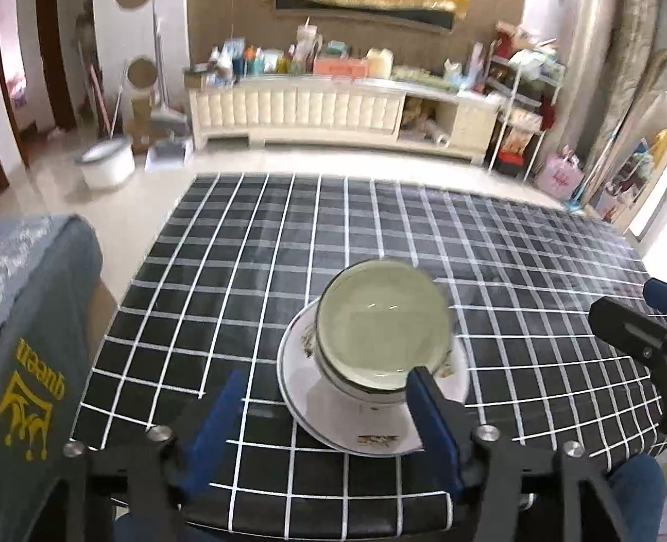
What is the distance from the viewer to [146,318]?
35.2cm

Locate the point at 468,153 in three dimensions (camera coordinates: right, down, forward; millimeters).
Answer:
(854, -751, 1771)

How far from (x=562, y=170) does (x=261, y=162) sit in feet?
6.05

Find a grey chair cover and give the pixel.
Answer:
[7, 353]

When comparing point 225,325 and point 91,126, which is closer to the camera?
point 225,325

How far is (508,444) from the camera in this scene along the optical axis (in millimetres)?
63

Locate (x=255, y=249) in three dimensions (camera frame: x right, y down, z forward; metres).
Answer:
(-0.114, -0.032, 0.456)

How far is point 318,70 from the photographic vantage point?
139.6 cm

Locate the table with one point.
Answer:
[368,229]

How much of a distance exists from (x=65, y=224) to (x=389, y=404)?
71.4 cm

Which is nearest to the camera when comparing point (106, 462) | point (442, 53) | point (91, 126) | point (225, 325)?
point (106, 462)

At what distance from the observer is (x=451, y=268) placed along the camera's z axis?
46.3cm

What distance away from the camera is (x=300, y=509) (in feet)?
0.74

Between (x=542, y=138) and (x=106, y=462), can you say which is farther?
(x=542, y=138)

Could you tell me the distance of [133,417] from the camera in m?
0.26

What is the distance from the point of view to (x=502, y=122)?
1.57 meters

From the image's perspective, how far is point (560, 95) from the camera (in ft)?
4.49

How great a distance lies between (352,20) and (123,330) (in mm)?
1942

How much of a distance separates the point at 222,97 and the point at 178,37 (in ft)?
2.13
